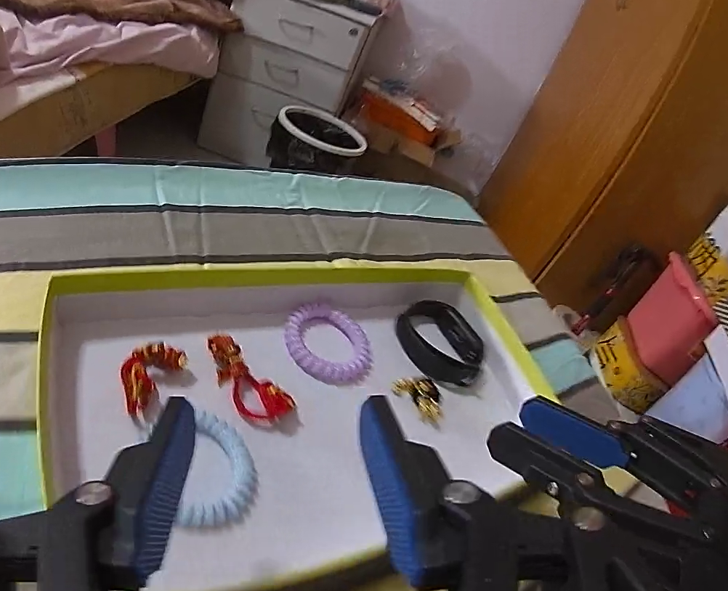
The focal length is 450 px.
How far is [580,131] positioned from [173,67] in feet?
3.429

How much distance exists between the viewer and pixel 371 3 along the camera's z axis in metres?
1.112

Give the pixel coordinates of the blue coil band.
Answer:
(221, 473)

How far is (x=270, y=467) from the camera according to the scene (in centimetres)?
19.2

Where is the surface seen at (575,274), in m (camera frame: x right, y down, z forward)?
(0.518, -0.048, 0.998)

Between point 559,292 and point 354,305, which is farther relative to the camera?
point 559,292

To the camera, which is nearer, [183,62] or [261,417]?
[261,417]

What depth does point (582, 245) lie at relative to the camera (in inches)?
37.41

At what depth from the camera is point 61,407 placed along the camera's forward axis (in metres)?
0.160

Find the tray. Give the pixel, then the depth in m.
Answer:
[263,278], 0.241 m

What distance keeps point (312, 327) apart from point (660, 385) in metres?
0.948

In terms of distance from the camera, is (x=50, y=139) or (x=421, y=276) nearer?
(x=421, y=276)

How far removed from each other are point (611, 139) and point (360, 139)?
2.162 feet

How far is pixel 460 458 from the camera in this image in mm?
245

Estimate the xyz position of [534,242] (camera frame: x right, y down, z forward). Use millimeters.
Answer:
(443, -133, 1088)

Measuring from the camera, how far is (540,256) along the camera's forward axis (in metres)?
1.027

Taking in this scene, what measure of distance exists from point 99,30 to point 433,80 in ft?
3.872

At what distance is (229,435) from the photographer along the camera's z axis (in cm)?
18.8

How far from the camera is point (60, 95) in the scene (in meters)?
0.606
